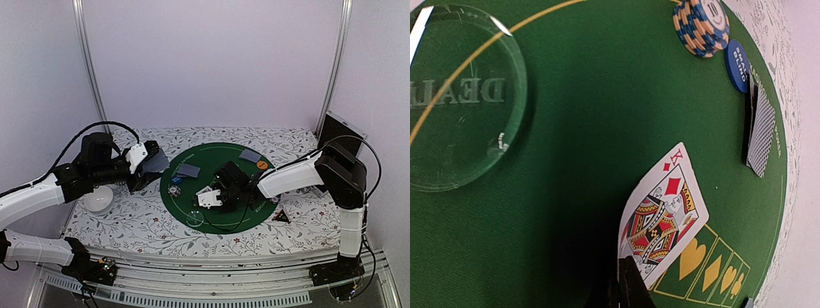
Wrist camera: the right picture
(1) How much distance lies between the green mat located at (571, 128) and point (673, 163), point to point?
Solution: approx 6.0 cm
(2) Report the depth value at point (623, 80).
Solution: 9.5 cm or so.
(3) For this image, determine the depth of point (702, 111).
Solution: The depth is 12.8 cm.
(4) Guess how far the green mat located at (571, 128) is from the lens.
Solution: I'd say 8.2 cm.
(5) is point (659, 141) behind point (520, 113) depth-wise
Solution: Yes.
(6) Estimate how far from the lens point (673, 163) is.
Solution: Approximately 11.4 cm.
